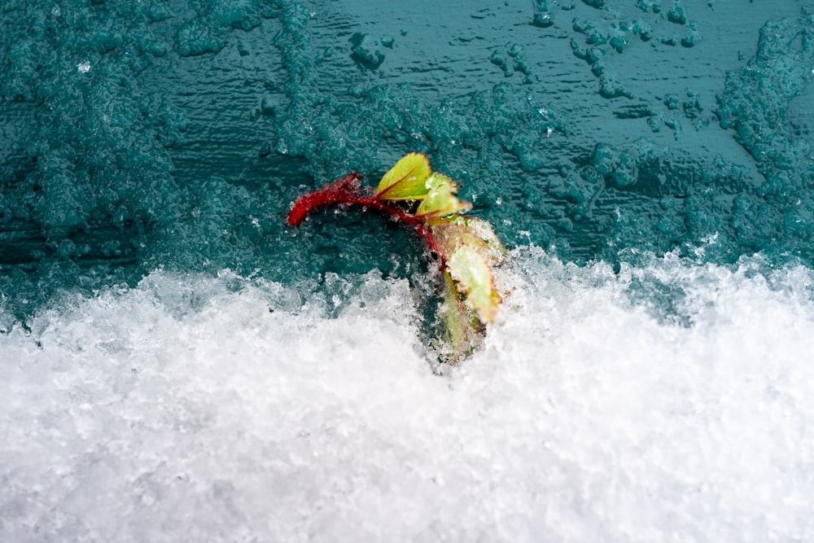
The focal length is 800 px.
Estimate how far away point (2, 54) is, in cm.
15.9
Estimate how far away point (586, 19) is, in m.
0.17
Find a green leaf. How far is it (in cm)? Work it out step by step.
Pixel: (456, 325)
Edge pixels: (447, 270), (459, 361)
Size in pixels = √((459 - 447)² + (361 - 270)²) = 92 px
Physical size ≈ 1.7 cm
Distance from the camera = focal length × physical size / size in pixels = 800 × 1.7 / 92 = 14.8 cm
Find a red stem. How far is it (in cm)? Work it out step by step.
Pixel: (356, 198)
Edge pixels: (300, 196), (431, 230)
Size in pixels = √((431 - 300)² + (230 - 196)²) = 135 px
Physical size ≈ 2.6 cm
Distance from the camera = focal length × physical size / size in pixels = 800 × 2.6 / 135 = 15.4 cm
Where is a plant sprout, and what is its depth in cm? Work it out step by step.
Pixel: (439, 236)
Edge pixels: (356, 172), (494, 317)
Size in pixels = √((494 - 356)² + (317 - 172)²) = 200 px
Physical size ≈ 3.8 cm
Distance from the camera = focal length × physical size / size in pixels = 800 × 3.8 / 200 = 15.2 cm
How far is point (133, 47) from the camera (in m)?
0.16
